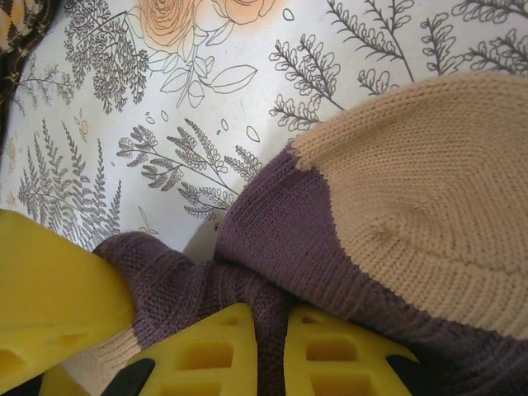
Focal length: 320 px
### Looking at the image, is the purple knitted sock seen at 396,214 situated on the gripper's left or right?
right

